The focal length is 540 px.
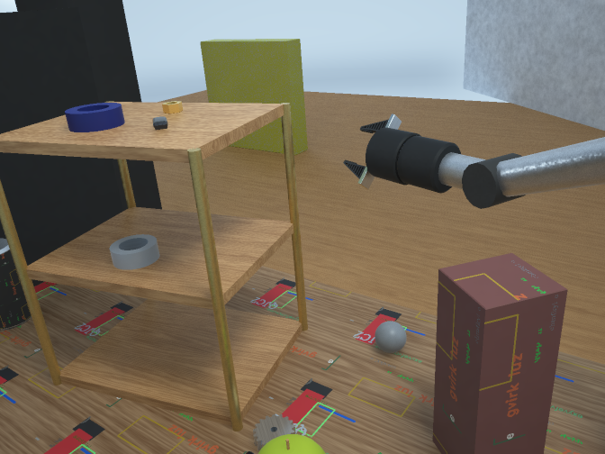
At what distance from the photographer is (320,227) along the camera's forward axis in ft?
8.390

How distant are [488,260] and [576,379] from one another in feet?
0.825

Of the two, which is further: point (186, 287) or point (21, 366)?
point (21, 366)

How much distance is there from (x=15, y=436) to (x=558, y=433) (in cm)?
57.8

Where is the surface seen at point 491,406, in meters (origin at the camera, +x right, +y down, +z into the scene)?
(0.157, 0.149, 0.444)

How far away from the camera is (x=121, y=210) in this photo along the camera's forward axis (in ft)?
3.707

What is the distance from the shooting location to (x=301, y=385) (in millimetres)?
636

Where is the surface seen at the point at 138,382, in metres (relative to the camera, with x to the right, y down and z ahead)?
(-0.196, 0.186, 0.646)

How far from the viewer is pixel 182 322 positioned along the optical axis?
75.9 cm

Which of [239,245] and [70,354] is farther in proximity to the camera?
[70,354]

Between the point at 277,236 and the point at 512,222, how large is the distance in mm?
2062

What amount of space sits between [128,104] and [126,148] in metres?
0.221

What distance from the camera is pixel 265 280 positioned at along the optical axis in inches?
34.45

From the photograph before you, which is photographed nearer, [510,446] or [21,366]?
[510,446]

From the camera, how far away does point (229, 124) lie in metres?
0.537

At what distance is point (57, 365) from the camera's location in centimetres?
66.4

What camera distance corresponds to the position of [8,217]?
583mm
